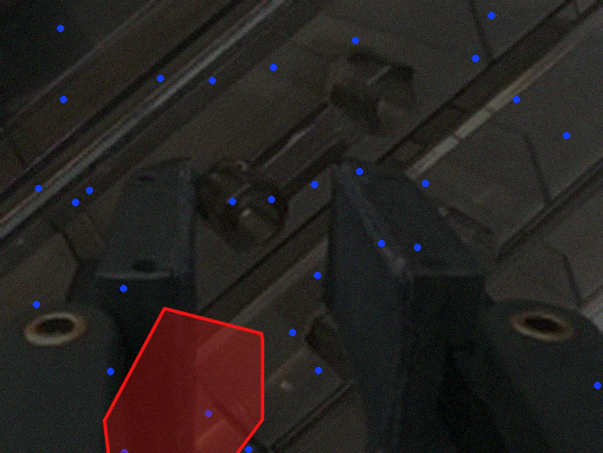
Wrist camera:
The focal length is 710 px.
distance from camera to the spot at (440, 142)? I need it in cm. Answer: 12.2 centimetres
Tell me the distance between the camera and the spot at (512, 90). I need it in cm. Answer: 12.7 centimetres
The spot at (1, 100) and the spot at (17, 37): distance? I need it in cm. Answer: 1.9 centimetres
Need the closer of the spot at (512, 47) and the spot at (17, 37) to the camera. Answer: the spot at (512, 47)
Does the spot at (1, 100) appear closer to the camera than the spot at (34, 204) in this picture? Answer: no
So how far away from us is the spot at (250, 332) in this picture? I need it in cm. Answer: 12.0 centimetres
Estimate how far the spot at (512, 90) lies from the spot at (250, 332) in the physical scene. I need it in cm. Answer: 6.1 centimetres
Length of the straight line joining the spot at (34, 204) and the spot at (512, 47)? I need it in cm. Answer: 8.1 centimetres
